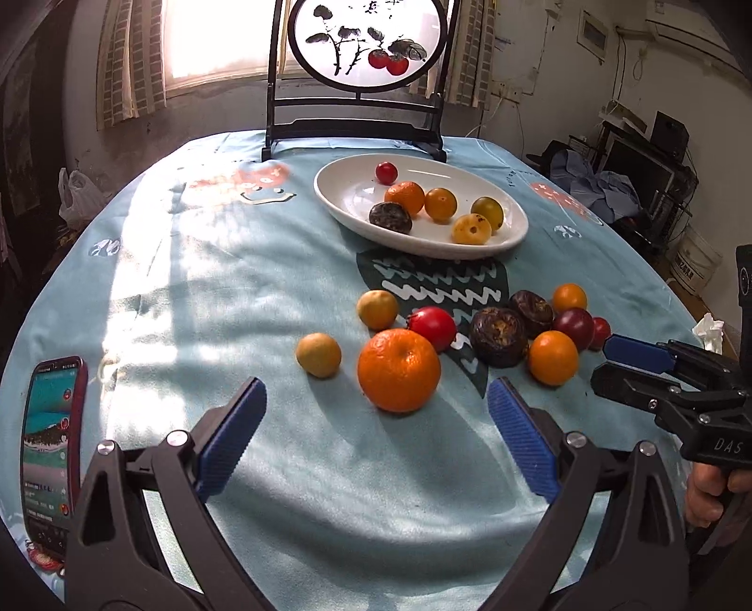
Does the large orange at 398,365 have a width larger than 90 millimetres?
No
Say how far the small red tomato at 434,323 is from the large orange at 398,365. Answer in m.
I'd say 0.053 metres.
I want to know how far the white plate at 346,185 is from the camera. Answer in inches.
13.9 inches, roughly.
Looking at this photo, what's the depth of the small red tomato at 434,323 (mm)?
183 millimetres, roughly.
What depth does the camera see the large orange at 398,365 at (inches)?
I'd estimate 5.5 inches.
